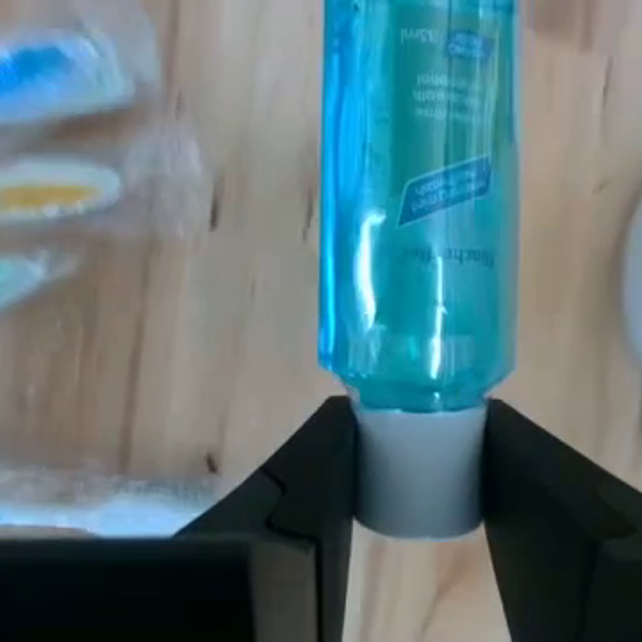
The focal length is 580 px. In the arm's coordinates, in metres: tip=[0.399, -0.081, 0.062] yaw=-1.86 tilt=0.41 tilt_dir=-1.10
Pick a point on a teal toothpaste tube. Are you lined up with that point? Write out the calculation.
Teal toothpaste tube: at (412, 197)
Going straight down, the gripper lands at: (417, 420)
Offset right in the picture ~ -0.009 m
Offset up in the picture ~ 0.039 m
Picture right, in the arm's axes = (cos(yaw), sin(yaw)) = (cos(-1.86), sin(-1.86)) = (-0.285, -0.958)
Picture up, in the arm's axes = (-sin(yaw), cos(yaw)) = (0.958, -0.285)
Move = offset right * picture right + offset up * picture up = -0.009 * (-0.285, -0.958) + 0.039 * (0.958, -0.285) = (0.040, -0.002) m
New position = tip + move = (0.399, -0.081) + (0.040, -0.002) = (0.439, -0.083) m
Length of the move = sqrt(0.040**2 + (-0.002)**2) = 0.040 m
Lined up (within 0.02 m)? 0.040 >= 0.02, so no
